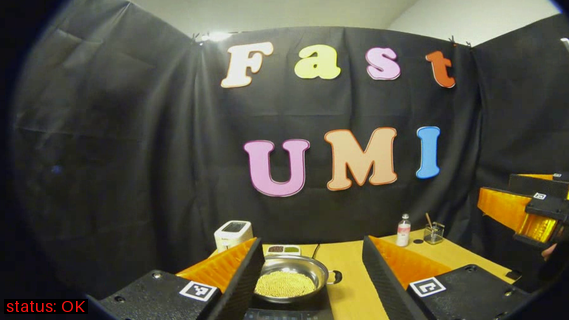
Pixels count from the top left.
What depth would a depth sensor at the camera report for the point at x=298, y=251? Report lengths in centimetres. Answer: Approximately 83.6 centimeters.
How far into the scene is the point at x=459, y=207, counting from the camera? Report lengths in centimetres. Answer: Approximately 84.0 centimeters.
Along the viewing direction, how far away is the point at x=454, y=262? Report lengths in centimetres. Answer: I'd say 47.3 centimeters.
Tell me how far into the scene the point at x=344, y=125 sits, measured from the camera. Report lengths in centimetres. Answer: Roughly 87.9 centimeters from the viewpoint.
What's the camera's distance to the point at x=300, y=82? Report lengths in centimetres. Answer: Approximately 91.9 centimeters.
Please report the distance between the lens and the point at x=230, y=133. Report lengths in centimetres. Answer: Maybe 96.7 centimeters.
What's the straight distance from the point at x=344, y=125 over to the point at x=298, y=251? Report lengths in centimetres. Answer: About 69.2 centimeters.
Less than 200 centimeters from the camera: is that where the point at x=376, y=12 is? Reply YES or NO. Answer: YES
